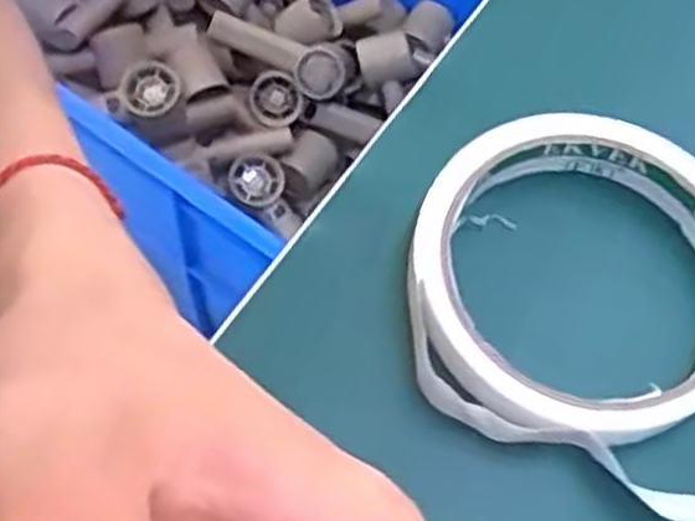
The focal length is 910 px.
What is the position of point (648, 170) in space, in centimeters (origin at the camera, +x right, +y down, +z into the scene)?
(8.7, -2.6, 26.0)

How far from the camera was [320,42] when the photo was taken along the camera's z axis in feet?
3.19

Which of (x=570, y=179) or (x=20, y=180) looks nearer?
(x=20, y=180)

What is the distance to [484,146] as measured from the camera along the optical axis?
0.25 metres

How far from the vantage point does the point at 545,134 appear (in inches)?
10.16

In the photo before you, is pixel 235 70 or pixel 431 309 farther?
pixel 235 70

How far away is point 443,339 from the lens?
0.23m

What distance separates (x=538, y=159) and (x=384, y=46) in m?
0.72

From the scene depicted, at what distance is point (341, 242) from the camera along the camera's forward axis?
25.4 cm

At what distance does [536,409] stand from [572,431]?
10 millimetres

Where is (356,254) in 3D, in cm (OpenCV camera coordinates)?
(0.3, -0.2, 25.2)

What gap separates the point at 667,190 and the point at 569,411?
0.263 feet

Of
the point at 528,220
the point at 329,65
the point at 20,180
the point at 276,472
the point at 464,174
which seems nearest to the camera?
the point at 276,472

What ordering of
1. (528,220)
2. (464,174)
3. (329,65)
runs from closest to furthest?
(464,174) < (528,220) < (329,65)

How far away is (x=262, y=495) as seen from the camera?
0.453 ft

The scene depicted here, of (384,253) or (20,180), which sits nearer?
(20,180)

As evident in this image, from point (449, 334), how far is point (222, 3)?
820mm

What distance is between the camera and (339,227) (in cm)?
25.6

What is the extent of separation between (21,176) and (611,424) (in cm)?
15.2

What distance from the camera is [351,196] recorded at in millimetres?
259

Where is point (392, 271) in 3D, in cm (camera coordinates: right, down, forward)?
(1.2, 0.3, 24.9)

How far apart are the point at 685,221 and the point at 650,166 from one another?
1.9 centimetres

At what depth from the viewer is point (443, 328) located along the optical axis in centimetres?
23.0
